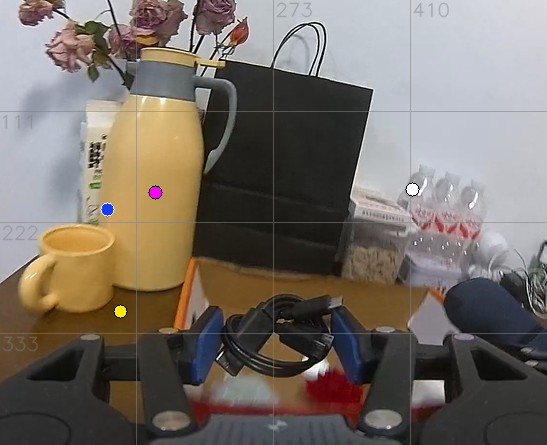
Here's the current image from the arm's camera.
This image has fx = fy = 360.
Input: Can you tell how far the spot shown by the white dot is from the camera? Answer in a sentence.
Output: Looking through the camera, the spot shown by the white dot is about 66.6 cm away.
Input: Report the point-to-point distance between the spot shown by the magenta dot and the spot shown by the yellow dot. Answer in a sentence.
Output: The vector from the spot shown by the magenta dot to the spot shown by the yellow dot has a length of 14.9 cm.
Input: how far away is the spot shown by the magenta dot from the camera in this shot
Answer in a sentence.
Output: The spot shown by the magenta dot has a depth from the camera of 42.1 cm.
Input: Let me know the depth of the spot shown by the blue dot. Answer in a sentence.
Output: From the lens, the spot shown by the blue dot is about 42.5 cm away.
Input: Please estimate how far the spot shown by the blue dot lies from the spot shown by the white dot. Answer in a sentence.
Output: The distance separating the spot shown by the blue dot and the spot shown by the white dot is roughly 54.0 cm.
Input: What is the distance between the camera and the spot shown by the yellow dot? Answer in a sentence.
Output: The camera sees the spot shown by the yellow dot at a depth of 39.5 cm.
